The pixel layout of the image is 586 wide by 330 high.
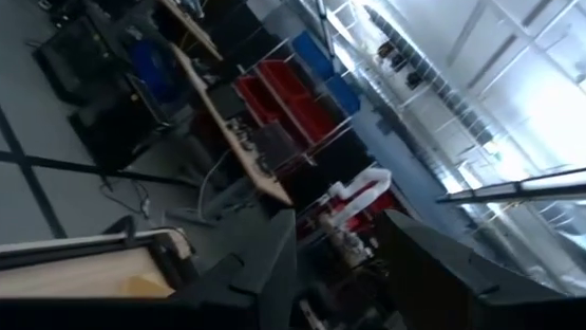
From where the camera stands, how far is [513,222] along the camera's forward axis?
3.870 m

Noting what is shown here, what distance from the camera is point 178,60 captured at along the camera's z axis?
3.098 m

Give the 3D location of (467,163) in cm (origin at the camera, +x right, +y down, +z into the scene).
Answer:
(217.8, -2.0, 416.8)

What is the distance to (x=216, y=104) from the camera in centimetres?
297.3

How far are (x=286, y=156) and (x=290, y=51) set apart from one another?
126.0 centimetres

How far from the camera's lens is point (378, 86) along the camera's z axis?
14.665ft

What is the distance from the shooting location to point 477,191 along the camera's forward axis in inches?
138.73

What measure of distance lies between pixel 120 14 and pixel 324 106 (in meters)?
2.124

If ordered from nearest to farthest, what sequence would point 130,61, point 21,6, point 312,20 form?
point 130,61
point 21,6
point 312,20

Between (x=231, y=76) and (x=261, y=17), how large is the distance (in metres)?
1.486

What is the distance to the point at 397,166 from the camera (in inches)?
175.44

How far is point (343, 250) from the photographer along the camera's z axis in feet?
8.533

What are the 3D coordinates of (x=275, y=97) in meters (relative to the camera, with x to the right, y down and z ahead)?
(-0.188, -0.715, 3.664)

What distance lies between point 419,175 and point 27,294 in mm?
4440

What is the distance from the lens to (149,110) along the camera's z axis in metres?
2.336

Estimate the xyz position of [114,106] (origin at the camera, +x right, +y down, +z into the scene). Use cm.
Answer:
(-121.8, -40.1, 237.8)

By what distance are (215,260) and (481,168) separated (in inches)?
126.11

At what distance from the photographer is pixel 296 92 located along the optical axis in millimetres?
3769

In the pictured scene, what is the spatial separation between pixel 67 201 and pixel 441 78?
343.0 cm

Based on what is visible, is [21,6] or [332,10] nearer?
[21,6]

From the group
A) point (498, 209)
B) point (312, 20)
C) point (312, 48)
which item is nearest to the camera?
point (312, 48)

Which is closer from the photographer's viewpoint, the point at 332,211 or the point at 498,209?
the point at 332,211
